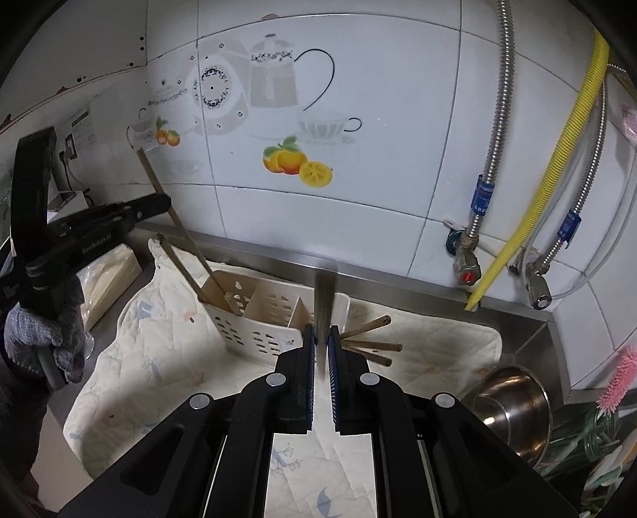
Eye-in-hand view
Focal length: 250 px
Estimate the real-world distance between pixel (467, 195) and pixel (228, 198). (Unit: cm) Number only.

36.0

Estimate the real-world distance between pixel (181, 276) and pixel (190, 344). (Unit: cm) Number only.

16.6

Estimate the real-world distance between pixel (401, 218) and pixel (223, 416). (Unit: cm) Number only.

30.9

what depth is pixel (467, 195) at
(Unit: cm) Number only.

25.5

pixel (223, 416) vs pixel (190, 344), which is further away

pixel (190, 344)

